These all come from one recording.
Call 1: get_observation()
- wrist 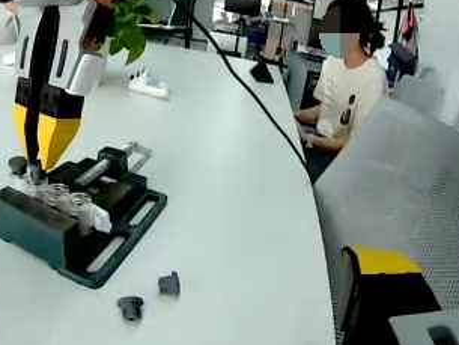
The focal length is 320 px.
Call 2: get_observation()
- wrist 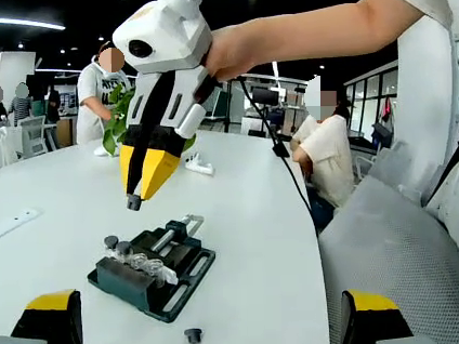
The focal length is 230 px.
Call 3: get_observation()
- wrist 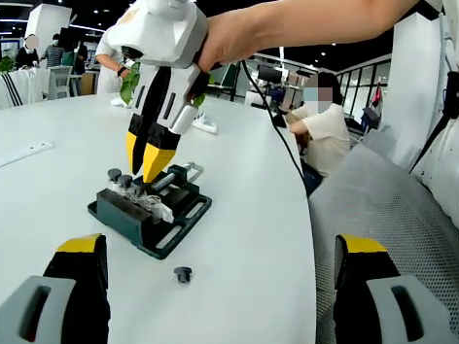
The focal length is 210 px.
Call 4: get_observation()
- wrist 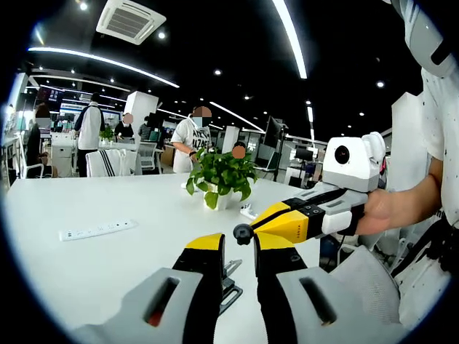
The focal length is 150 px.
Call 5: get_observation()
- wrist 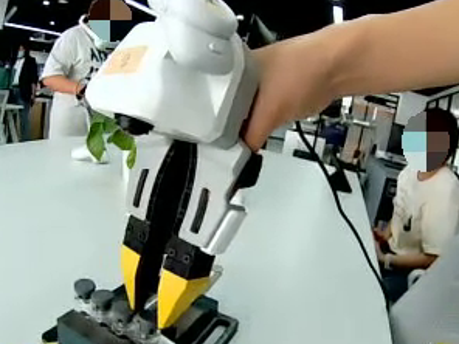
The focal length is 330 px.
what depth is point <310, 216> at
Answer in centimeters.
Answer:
about 78.5 cm
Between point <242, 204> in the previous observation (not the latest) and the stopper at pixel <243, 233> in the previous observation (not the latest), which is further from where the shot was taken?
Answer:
point <242, 204> in the previous observation (not the latest)
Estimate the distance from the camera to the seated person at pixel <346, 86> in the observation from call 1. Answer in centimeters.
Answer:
about 115.1 cm
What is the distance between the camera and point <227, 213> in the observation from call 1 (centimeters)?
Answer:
about 35.6 cm
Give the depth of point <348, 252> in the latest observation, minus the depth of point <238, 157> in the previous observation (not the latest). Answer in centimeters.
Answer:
-11.2 cm
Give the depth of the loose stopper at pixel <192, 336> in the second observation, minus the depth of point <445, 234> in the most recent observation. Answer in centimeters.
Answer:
-78.7 cm
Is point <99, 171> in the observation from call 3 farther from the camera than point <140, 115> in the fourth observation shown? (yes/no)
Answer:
no
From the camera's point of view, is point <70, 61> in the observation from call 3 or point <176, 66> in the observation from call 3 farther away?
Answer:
point <70, 61> in the observation from call 3
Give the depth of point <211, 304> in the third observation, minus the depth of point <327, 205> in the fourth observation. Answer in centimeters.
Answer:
4.5 cm
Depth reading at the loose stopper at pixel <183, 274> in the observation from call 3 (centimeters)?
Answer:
about 18.9 cm
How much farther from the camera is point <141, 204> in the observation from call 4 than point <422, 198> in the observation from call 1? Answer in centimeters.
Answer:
33.0 cm
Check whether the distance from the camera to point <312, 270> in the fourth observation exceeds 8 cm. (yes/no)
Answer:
no
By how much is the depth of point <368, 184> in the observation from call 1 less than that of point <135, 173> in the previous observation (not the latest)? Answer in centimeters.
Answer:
65.4 cm
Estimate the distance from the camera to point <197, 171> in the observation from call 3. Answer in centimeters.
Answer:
about 42.8 cm
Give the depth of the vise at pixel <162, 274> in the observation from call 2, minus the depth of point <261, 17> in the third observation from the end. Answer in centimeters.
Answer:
6.9 cm
